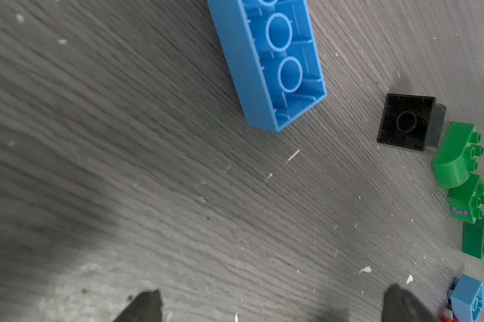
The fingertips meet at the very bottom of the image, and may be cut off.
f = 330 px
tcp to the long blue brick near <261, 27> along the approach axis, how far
about 5.9 cm
